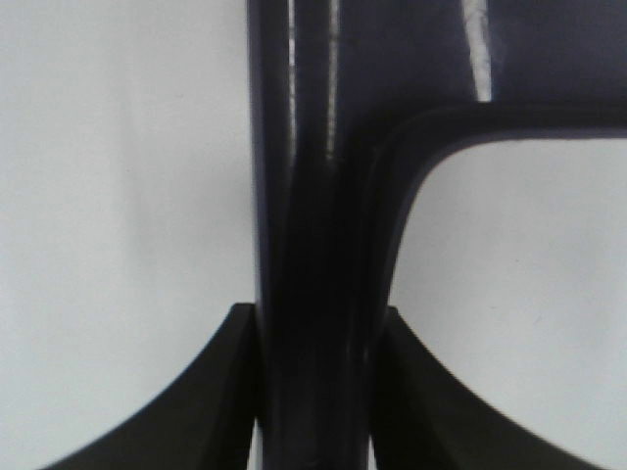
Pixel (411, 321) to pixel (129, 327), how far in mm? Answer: approximately 110 millimeters
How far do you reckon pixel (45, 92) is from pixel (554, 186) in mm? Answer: approximately 178 millimeters
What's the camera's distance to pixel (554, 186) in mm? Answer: approximately 173 millimeters
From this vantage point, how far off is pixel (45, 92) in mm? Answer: approximately 162 millimeters
